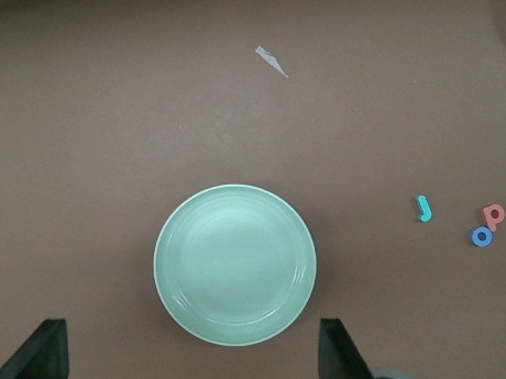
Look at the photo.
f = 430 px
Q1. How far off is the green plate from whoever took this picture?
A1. 54.0 centimetres

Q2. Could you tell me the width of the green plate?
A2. 19.7 centimetres

